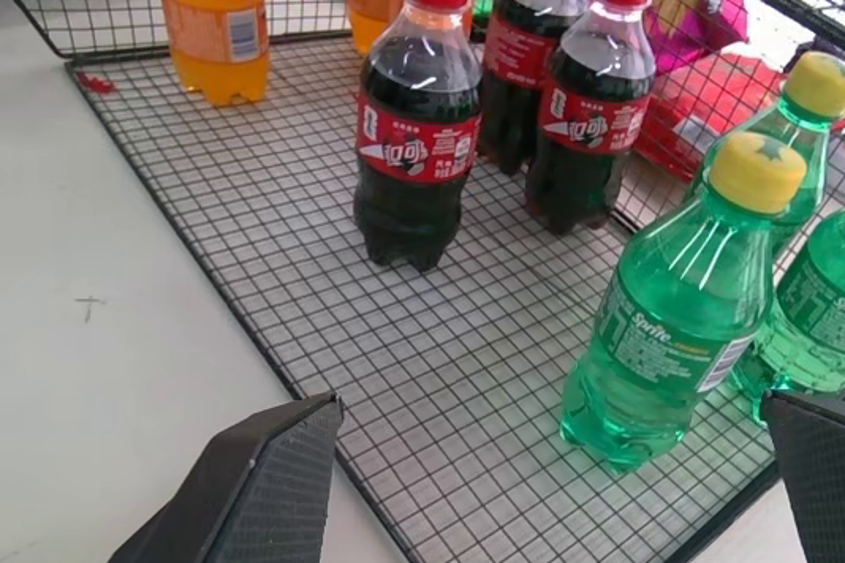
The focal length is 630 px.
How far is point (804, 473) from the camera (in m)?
0.09
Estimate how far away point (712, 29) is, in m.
0.45
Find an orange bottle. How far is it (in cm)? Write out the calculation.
Location: (215, 30)
Opposite edges: (171, 50), (266, 50)
Size in pixels = 266 − 171 = 95 px
Actual size ≈ 5.7 cm
Depth = focal length × actual size ÷ size in pixels = 630 × 5.7 ÷ 95 = 37.8 cm
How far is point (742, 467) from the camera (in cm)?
32.0
